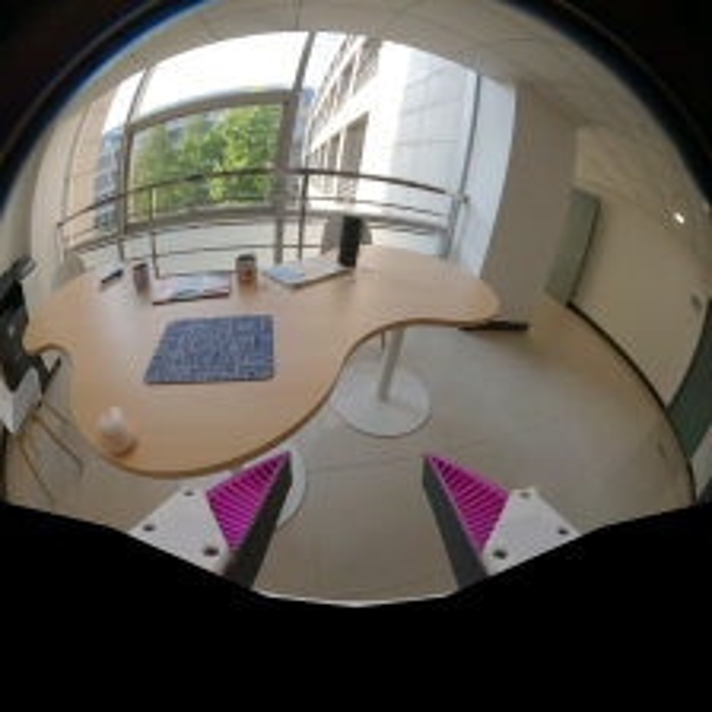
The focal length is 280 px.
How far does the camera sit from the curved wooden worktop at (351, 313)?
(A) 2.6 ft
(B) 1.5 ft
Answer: A
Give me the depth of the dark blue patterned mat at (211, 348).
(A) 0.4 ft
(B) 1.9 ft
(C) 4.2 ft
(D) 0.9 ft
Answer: B
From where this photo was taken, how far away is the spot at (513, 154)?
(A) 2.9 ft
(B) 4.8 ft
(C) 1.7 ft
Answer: B
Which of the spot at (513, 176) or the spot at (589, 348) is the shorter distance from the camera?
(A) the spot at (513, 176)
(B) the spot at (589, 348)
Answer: A
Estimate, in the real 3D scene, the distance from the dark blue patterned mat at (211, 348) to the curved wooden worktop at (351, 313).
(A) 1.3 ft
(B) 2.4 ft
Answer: A
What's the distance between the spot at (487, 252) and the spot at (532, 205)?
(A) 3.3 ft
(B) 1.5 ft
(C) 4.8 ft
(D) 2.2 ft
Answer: D
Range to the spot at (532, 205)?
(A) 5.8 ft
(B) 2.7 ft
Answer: A
